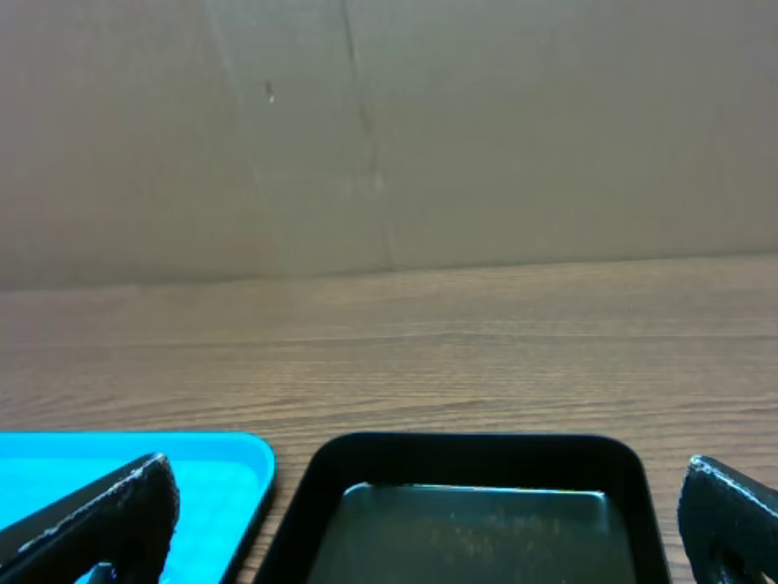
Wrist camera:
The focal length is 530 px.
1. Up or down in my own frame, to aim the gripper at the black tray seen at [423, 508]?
Down
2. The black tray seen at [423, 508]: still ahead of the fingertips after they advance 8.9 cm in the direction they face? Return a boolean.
True
